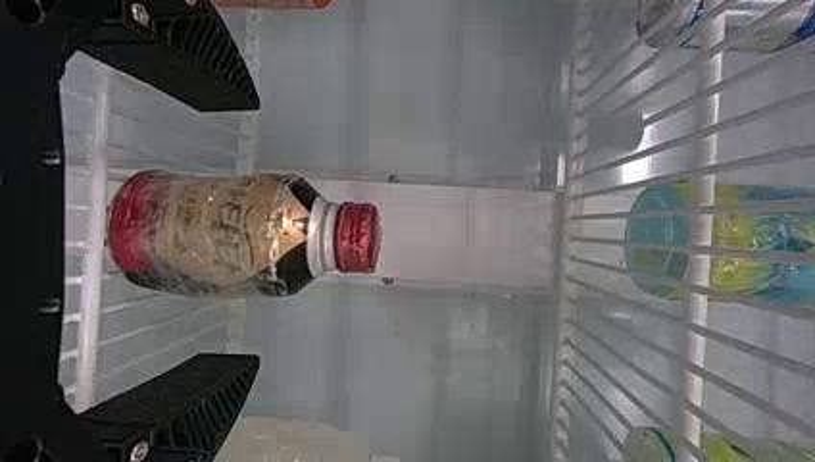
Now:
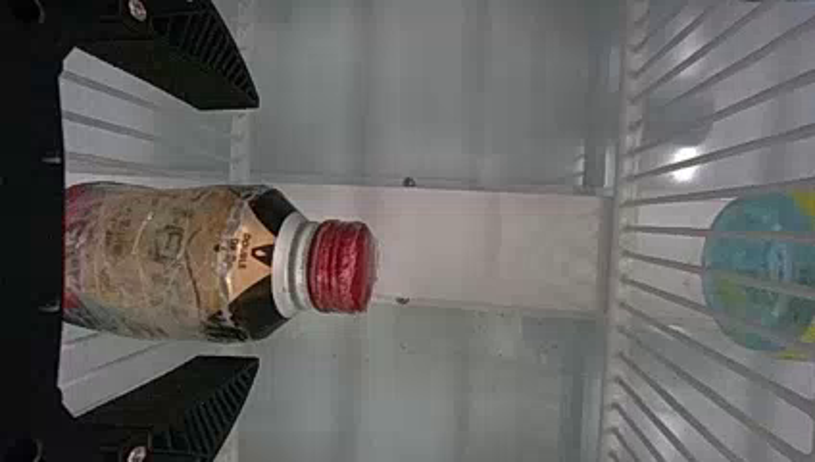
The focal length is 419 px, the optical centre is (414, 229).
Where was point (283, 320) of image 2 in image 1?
[310, 279]
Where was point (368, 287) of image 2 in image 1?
[376, 254]
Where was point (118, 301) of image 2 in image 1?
[185, 260]
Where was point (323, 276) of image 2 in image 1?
[347, 242]
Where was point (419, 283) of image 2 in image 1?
[404, 266]
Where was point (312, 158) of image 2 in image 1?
[309, 158]
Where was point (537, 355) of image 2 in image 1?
[503, 326]
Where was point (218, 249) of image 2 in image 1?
[268, 220]
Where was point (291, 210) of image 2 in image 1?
[316, 194]
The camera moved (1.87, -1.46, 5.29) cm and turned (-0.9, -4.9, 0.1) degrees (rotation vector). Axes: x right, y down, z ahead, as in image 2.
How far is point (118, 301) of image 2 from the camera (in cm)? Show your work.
Same point in image 1: (185, 260)
Lens distortion: small
Corrected for the turn = (185, 260) rotated by (0.9, 4.9, -0.1) degrees = (230, 253)
Disparity in x = 230 − 118 = 112 px
Pixels from centre = 230 − 414 = -184 px
Depth = (focal length × move right − pixels from centre × move ahead) ÷ disparity = (419 × 1.87 − (-184) × 5.29) ÷ 112 = (783.53 − (-973.36)) ÷ 112 = 1756.89 ÷ 112 = 15.7 cm
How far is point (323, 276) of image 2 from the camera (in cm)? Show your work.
Same point in image 1: (347, 242)
Lens distortion: small
Corrected for the turn = (347, 242) rotated by (0.9, 4.9, -0.1) degrees = (383, 235)
Disparity in x = 383 − 323 = 60 px
Pixels from centre = 383 − 414 = -31 px
Depth = (focal length × move right − pixels from centre × move ahead) ÷ disparity = (419 × 1.87 − (-31) × 5.29) ÷ 60 = (783.53 − (-163.99)) ÷ 60 = 947.52 ÷ 60 = 15.8 cm
